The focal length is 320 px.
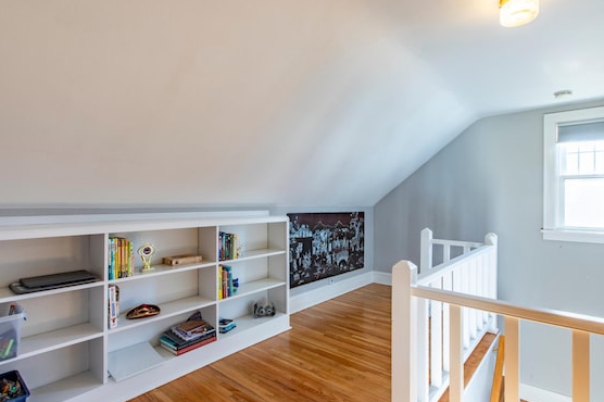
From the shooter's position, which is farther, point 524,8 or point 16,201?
point 16,201

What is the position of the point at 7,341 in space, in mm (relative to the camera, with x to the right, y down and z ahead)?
(-1545, 739, 1705)

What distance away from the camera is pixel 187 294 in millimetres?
2778

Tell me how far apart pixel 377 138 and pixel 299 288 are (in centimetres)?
191

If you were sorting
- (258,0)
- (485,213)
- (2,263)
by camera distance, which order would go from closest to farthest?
(258,0)
(2,263)
(485,213)

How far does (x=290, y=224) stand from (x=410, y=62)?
203cm

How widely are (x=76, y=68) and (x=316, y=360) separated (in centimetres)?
243

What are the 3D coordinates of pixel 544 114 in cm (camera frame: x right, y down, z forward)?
(263, -93, 346)

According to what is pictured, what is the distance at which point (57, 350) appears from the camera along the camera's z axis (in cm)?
207

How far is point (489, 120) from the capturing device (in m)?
3.85

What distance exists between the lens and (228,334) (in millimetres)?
2739

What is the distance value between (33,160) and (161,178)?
692mm

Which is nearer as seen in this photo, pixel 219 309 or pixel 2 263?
pixel 2 263

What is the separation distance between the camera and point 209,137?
7.07 feet

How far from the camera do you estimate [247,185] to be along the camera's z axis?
284cm

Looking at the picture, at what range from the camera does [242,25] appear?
1644 millimetres

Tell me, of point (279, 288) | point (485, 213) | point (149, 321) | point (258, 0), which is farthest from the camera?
point (485, 213)

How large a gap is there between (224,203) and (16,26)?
189 centimetres

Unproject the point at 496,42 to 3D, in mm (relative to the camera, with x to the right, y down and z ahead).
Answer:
(1290, -1042, 2132)

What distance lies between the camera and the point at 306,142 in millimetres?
2737

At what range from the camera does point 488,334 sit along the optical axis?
2.86 metres

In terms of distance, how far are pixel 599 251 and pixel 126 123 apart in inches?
168
